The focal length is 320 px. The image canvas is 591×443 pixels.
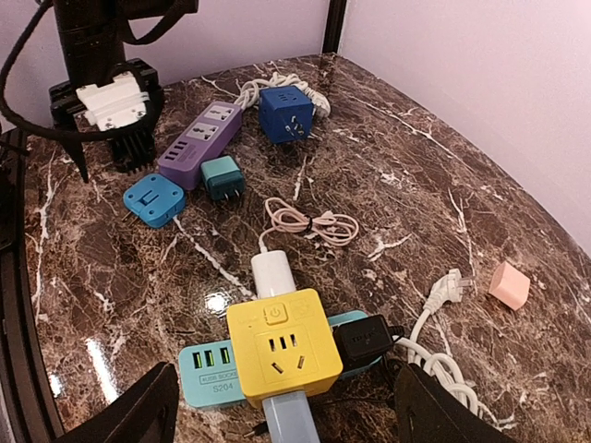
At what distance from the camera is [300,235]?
34.0cm

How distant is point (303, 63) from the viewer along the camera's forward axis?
639mm

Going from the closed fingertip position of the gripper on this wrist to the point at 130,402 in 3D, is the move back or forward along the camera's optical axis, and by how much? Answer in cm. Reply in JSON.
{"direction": "back", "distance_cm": 2.8}

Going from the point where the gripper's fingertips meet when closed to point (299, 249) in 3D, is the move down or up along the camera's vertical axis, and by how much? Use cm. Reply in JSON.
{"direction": "up", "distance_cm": 2.4}

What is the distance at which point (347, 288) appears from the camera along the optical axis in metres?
0.304

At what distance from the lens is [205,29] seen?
21.06 inches

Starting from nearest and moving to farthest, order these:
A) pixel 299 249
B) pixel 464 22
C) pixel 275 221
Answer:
1. pixel 275 221
2. pixel 299 249
3. pixel 464 22

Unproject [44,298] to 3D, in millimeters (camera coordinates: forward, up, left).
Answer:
(255, -79, 250)

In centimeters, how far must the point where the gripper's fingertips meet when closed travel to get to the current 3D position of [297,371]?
7.7

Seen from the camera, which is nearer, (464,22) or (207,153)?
(207,153)

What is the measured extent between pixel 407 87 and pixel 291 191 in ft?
1.431

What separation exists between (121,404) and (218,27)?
66.1 centimetres

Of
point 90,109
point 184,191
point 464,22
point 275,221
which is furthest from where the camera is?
point 464,22

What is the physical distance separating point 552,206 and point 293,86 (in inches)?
19.76

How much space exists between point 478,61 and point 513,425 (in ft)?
1.854

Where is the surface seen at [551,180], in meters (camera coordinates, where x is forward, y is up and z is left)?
(0.421, 0.075, -0.469)

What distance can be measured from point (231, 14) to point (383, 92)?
35.1 cm

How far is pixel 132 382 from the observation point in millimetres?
224

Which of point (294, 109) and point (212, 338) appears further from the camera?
point (294, 109)

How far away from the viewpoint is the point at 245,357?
0.168m

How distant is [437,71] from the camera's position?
21.13 inches

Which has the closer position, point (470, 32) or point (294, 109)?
point (294, 109)

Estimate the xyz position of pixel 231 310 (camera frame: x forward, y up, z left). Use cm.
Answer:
(18.6, -5.4, 3.4)

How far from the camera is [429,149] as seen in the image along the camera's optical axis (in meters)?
0.472

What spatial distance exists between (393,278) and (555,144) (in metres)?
0.402

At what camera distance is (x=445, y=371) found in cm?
23.7

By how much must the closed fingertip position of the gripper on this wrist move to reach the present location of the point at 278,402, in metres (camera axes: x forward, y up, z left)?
(0.069, -0.052, 0.005)
